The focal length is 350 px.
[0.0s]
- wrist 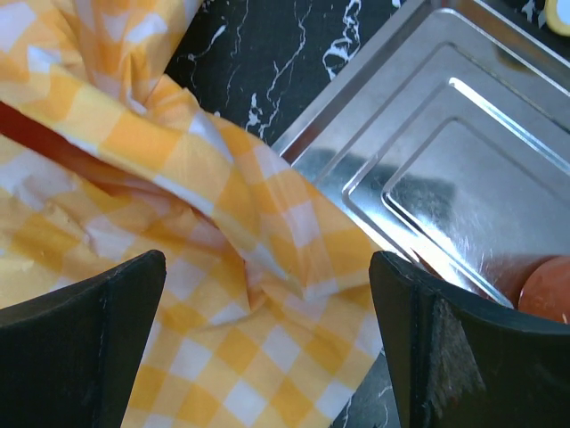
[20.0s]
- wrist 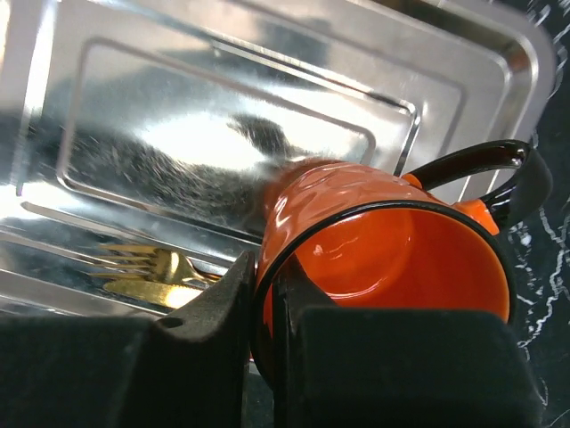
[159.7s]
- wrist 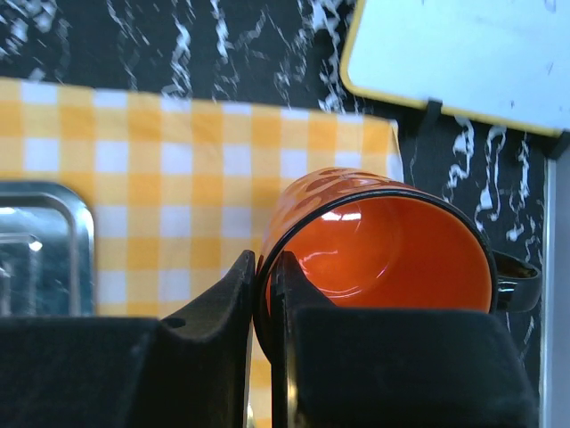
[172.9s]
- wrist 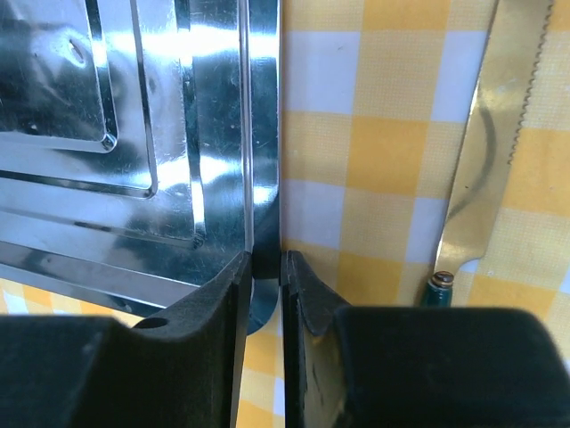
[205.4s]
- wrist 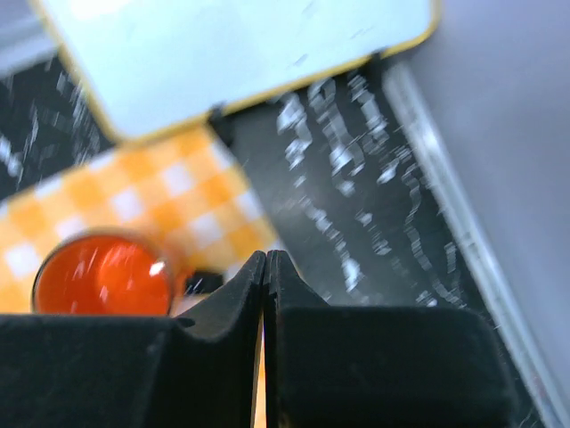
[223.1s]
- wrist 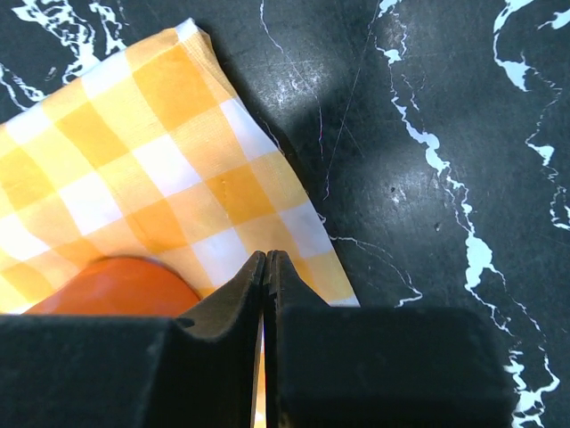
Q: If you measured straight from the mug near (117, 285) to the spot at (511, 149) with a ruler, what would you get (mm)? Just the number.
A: 180
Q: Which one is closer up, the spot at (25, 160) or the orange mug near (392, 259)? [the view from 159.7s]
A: orange mug near (392, 259)
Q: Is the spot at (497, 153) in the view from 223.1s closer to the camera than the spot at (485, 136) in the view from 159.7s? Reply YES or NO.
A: YES
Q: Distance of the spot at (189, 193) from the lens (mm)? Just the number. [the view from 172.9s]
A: 154
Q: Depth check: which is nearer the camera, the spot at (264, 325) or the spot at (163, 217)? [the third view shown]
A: spot at (264, 325)
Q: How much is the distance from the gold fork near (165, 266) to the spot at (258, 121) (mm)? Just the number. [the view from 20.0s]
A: 109
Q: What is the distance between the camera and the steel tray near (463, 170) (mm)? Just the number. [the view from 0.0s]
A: 264
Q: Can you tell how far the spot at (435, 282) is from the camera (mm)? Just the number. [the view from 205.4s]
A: 339
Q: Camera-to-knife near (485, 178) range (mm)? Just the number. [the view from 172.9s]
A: 114
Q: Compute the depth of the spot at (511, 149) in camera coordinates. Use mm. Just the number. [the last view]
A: 139
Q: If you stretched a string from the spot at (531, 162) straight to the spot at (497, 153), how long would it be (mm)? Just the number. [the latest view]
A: 14
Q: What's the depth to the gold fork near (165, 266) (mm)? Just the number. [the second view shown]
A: 225
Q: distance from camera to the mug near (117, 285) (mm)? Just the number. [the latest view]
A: 162
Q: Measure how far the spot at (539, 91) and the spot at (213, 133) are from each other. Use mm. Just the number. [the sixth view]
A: 127
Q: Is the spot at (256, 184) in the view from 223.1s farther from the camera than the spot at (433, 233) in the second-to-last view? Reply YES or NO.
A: NO
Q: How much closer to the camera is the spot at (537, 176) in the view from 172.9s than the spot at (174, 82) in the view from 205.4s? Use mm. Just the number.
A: 166
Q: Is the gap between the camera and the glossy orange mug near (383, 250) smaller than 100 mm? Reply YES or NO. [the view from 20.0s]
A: NO
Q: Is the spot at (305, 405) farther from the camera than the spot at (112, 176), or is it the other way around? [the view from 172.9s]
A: spot at (112, 176)
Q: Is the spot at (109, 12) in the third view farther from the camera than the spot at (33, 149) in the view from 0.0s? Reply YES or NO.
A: YES
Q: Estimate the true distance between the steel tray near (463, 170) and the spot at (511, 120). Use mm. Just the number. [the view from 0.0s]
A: 53
